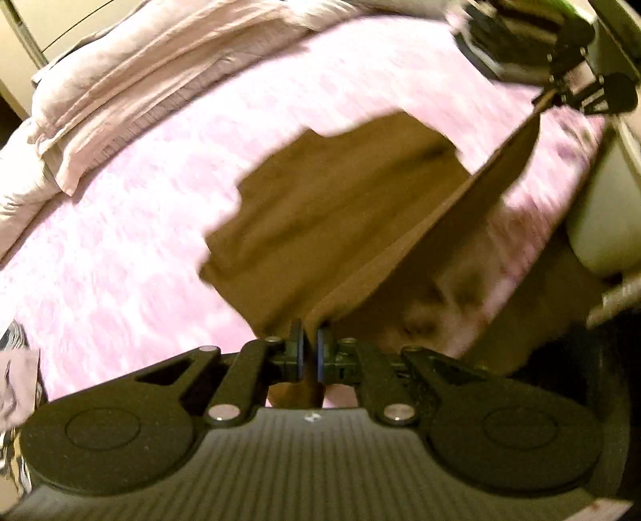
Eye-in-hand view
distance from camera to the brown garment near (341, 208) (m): 0.459
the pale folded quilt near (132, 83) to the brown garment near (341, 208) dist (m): 0.577
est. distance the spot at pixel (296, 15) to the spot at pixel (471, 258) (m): 0.786
